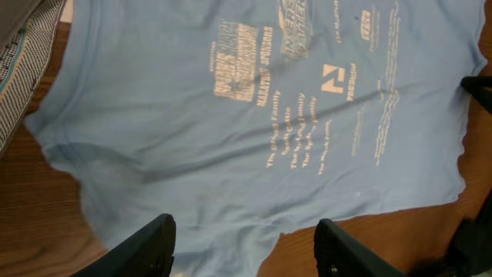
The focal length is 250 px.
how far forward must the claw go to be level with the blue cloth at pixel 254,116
Looks like 22.5 centimeters.
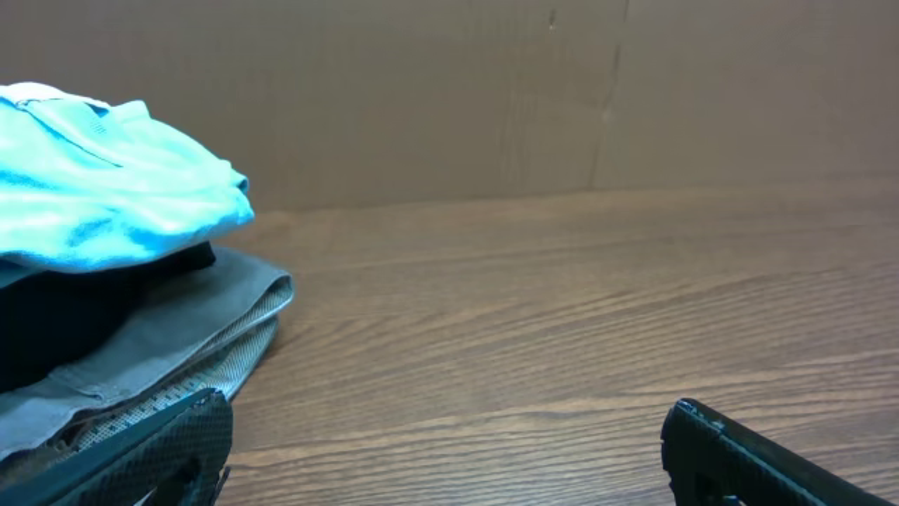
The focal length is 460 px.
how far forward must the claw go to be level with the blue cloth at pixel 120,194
Looks like 15.3 centimeters.
